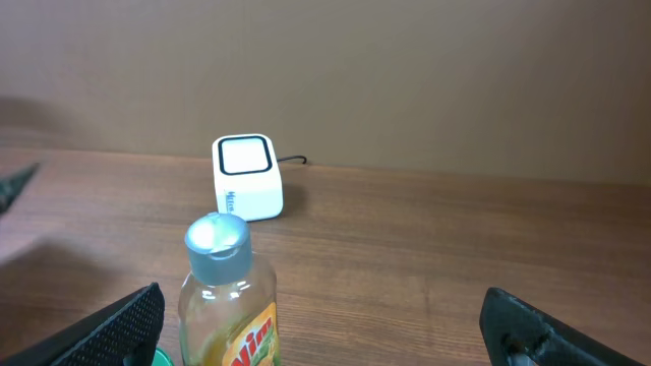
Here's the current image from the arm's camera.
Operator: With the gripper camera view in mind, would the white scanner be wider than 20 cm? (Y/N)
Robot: N
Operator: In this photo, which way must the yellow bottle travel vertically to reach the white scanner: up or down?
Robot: up
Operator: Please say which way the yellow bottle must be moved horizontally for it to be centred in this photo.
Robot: right
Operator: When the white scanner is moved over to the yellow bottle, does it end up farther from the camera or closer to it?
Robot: closer
